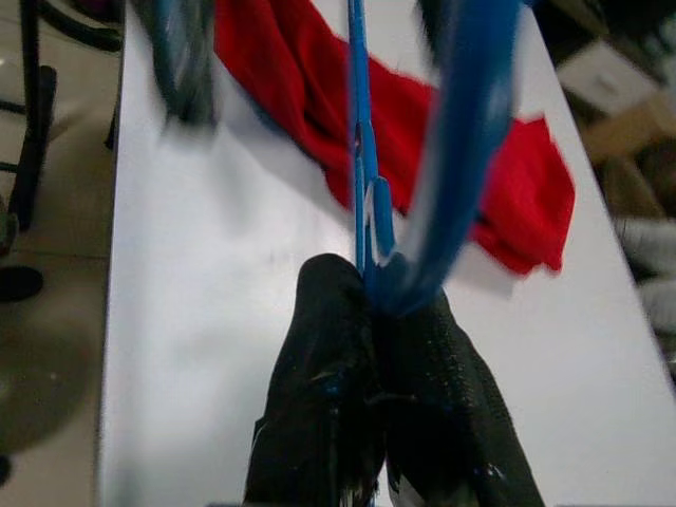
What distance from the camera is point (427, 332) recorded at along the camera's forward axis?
6.4cm

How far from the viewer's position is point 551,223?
1.250 ft

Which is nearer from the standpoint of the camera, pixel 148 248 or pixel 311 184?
pixel 148 248

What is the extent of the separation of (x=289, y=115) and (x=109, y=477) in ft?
0.743

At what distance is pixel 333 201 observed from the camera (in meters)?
0.314

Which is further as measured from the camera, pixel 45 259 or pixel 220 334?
pixel 45 259

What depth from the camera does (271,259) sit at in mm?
270

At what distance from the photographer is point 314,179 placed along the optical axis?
1.021ft

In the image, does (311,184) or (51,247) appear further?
(51,247)

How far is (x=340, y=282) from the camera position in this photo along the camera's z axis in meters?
0.072

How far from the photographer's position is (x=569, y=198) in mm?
386

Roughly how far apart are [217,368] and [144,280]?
2.36 inches

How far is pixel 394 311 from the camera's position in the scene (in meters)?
0.067

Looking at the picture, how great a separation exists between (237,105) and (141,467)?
225 mm

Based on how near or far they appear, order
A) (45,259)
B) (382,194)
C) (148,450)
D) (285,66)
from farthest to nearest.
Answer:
1. (45,259)
2. (285,66)
3. (148,450)
4. (382,194)

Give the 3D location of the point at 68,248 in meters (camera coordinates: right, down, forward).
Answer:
(-0.521, 0.000, 0.836)

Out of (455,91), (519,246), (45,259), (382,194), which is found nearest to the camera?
(455,91)

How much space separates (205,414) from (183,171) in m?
0.140

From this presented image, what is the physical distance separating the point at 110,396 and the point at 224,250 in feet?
0.316

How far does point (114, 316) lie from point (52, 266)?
2.433 ft

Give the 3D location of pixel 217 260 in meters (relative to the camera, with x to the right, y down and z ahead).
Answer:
(-0.069, 0.007, 0.251)

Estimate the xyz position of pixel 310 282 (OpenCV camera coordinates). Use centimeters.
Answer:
(-0.5, 0.6, 7.8)

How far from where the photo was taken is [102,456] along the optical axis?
0.188 meters
